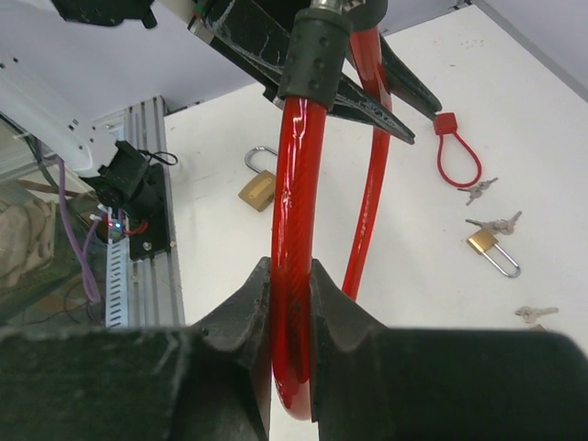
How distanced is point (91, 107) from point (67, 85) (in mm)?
63

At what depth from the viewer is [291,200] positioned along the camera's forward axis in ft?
0.363

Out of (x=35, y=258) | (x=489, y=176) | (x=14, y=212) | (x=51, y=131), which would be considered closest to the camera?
(x=51, y=131)

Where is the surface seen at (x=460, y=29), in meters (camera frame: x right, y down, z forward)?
(0.333, -0.389, 0.713)

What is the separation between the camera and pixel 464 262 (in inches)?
18.82

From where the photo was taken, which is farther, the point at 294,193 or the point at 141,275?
the point at 141,275

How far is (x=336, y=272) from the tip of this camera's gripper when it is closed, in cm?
36.7

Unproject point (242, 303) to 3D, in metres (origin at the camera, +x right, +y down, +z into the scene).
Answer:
(-0.014, 0.021, 0.094)

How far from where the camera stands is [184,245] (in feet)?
1.917

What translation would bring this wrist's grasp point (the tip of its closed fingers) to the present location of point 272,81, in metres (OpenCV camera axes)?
(-0.013, -0.107, 0.075)

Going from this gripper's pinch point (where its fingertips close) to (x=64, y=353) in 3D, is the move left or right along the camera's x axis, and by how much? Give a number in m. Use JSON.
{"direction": "left", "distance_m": 0.020}

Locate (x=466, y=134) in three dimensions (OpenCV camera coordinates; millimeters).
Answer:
(279, -145, 581)

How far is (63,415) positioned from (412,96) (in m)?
0.200

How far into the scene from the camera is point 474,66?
654 mm

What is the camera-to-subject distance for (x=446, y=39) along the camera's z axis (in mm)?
706

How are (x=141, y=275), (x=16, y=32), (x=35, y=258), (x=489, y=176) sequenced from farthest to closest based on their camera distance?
1. (x=35, y=258)
2. (x=16, y=32)
3. (x=141, y=275)
4. (x=489, y=176)

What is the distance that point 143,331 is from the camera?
0.035 metres

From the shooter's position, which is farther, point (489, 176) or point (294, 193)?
point (489, 176)

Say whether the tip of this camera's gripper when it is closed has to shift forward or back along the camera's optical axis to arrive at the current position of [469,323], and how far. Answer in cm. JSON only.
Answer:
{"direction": "forward", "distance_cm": 29.0}

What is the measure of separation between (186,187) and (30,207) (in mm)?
593

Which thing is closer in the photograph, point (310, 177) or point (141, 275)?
point (310, 177)

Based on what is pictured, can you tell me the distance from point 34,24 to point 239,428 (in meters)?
0.820

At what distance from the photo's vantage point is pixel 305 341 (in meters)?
0.119

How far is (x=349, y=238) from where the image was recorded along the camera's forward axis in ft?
1.741

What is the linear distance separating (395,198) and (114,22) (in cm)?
42.2

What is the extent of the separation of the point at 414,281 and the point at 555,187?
0.248 meters

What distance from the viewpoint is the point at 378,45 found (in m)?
0.177
